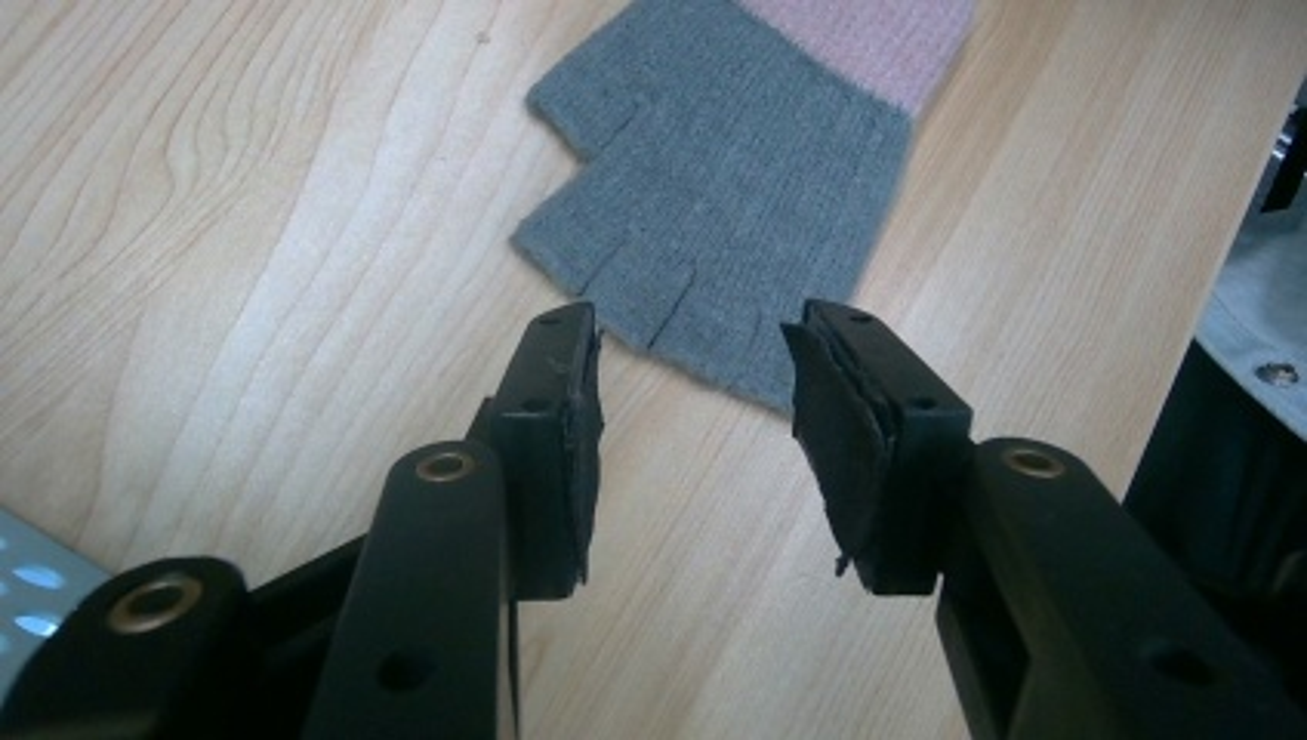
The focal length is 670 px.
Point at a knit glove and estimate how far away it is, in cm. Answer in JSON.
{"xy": [732, 106], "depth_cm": 19.1}
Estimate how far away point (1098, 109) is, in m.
0.221
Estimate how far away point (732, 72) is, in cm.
19.3
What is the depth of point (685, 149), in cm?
19.0
